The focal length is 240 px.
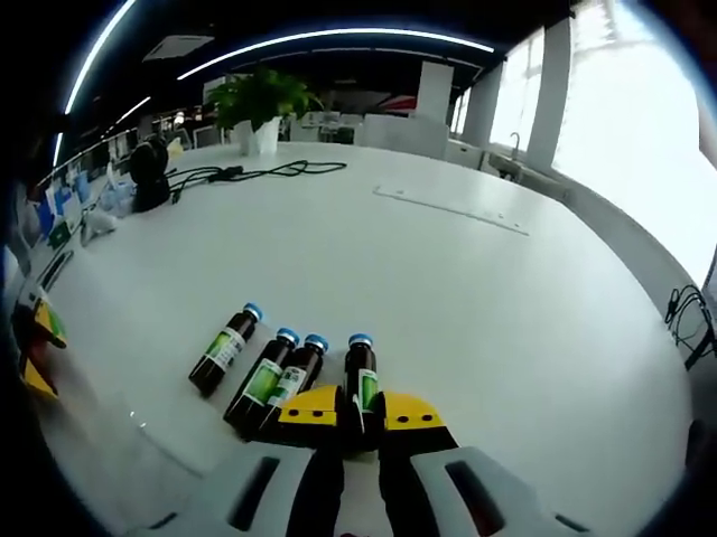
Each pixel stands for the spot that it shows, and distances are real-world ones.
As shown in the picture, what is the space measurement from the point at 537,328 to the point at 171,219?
50.2 cm

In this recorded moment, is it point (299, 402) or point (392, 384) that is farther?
point (392, 384)

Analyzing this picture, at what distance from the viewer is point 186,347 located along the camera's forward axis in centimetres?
12.6

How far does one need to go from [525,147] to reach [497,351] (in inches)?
114.68

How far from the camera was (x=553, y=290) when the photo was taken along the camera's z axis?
0.229m

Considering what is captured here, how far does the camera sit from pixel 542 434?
0.098 metres

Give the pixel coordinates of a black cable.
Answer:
[258, 170]

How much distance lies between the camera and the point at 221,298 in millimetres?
169

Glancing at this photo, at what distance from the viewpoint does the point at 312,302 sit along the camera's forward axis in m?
0.180

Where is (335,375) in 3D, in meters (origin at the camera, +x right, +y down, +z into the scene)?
(-0.020, 0.061, 0.134)

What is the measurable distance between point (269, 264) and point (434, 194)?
1.151ft

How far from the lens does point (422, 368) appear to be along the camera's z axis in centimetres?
14.3

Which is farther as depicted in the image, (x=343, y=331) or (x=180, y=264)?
(x=180, y=264)

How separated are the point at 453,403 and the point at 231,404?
12.7 centimetres

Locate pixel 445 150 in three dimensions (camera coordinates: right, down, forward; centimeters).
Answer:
(41.6, -68.2, 111.4)

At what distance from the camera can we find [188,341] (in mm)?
131

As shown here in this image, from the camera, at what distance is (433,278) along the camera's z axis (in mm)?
221

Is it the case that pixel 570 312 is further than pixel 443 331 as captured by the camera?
Yes

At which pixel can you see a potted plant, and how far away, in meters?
(255,107), 0.512 meters
